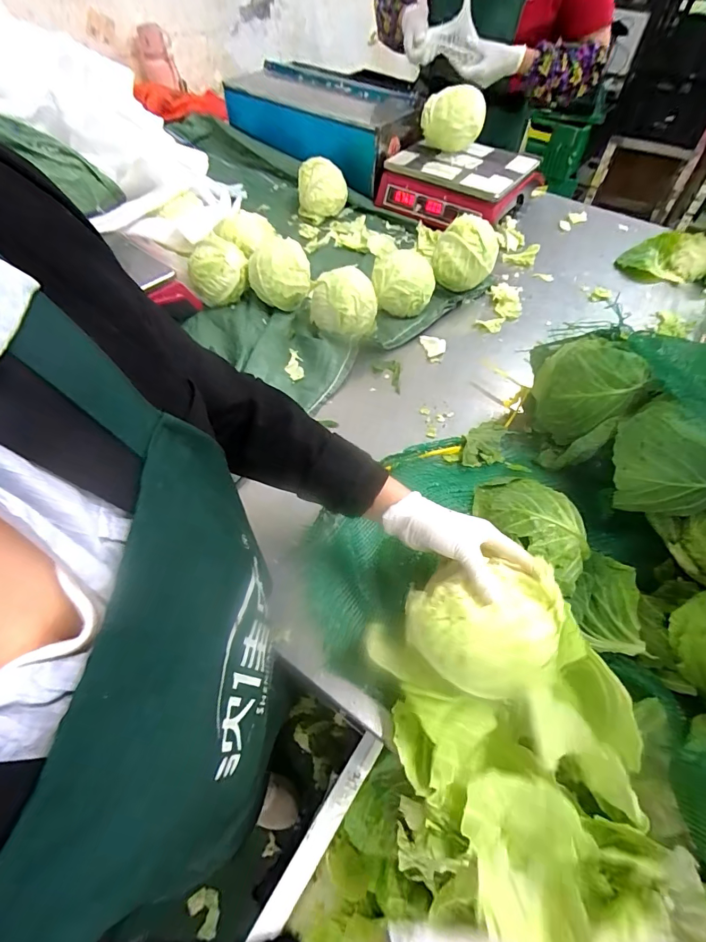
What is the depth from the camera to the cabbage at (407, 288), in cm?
81.3
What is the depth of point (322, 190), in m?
0.973
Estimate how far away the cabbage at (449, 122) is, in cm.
94.4
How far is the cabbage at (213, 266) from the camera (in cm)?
82.2
